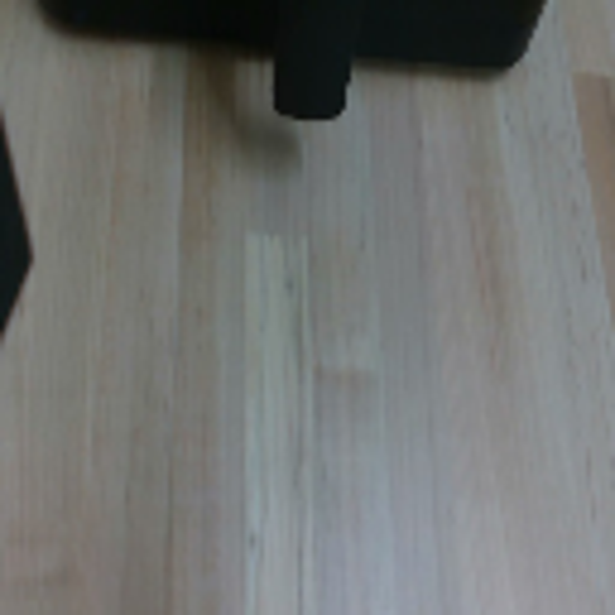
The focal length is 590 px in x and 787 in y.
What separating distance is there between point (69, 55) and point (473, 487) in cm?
26.3

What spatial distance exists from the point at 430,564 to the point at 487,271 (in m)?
0.119

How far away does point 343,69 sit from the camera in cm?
27.1

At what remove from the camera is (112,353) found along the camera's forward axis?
272 mm

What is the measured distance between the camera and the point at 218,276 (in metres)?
0.292

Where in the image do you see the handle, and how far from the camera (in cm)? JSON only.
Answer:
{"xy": [314, 79], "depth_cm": 27.2}

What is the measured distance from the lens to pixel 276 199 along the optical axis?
31.0 centimetres

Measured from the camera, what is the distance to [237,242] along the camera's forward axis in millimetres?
299

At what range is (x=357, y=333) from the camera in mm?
294

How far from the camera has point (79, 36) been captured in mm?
321

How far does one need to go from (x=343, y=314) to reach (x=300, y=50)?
96 millimetres

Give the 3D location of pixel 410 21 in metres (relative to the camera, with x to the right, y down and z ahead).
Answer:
(0.056, -0.116, 0.325)

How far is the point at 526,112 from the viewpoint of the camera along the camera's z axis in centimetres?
35.0

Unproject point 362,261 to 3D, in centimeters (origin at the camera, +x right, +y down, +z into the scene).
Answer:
(2.8, -1.7, 30.6)

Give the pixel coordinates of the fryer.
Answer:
(146, 16)

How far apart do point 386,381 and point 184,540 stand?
0.354 feet
